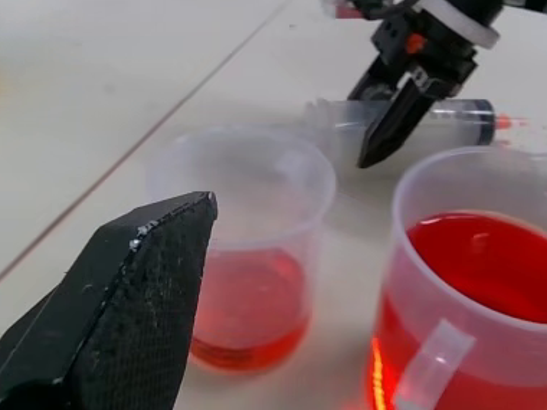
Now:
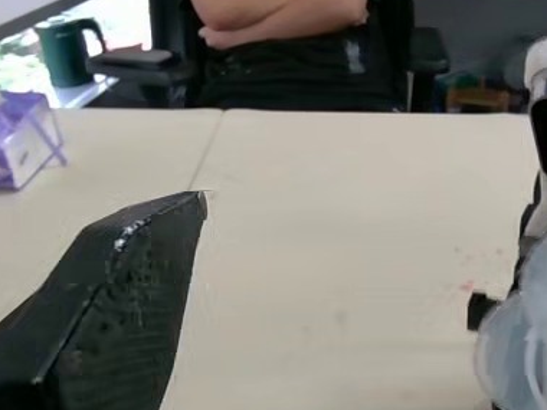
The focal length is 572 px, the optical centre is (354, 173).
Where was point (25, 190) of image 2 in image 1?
out of view
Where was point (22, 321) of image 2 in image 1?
on the gripper
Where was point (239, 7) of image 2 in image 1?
out of view
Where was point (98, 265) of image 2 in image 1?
on the gripper
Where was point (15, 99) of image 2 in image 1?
out of view
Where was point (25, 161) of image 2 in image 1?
out of view
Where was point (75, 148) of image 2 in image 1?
out of view
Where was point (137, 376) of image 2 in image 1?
on the gripper
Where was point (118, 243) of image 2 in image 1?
on the gripper
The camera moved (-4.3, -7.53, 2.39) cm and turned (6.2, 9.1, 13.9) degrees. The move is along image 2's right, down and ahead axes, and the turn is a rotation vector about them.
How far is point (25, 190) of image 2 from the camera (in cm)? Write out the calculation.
In image 1: out of view, so can't triangulate
Depth by eye: about 51.8 cm
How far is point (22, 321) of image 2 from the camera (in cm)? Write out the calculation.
In image 1: it moves with the camera, so can't triangulate
Depth by eye: about 6.2 cm
